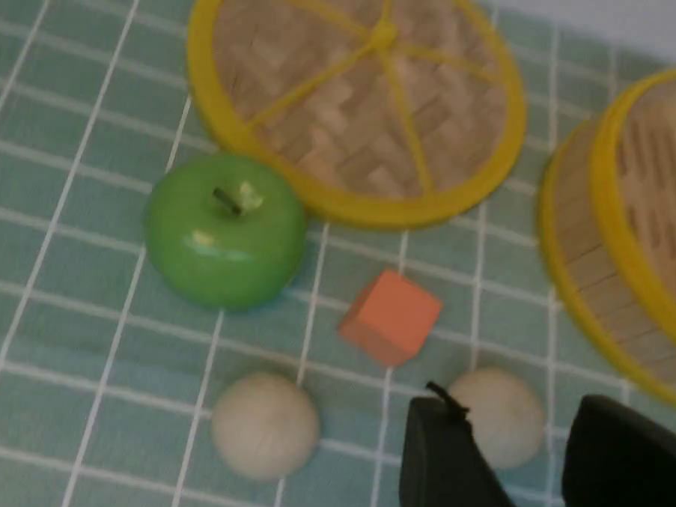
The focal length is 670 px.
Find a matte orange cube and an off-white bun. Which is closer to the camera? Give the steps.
Matte orange cube: pixel (388, 320), depth ≈ 33.8 cm
Off-white bun: pixel (266, 425), depth ≈ 30.0 cm
Compare the depths: 30.0 < 33.8
Answer: off-white bun
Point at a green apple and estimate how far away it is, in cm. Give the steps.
Position in the image: (226, 227)
Edge pixels: (145, 215), (304, 247)
Size in pixels = √((304 − 145)² + (247 − 215)²) = 162 px
Actual size ≈ 7.5 cm
Depth = focal length × actual size ÷ size in pixels = 670 × 7.5 ÷ 162 = 31.0 cm
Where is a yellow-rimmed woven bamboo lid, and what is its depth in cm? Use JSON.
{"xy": [358, 90], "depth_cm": 39.6}
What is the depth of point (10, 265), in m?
0.339
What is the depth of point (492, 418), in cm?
33.2
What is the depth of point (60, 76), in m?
0.389
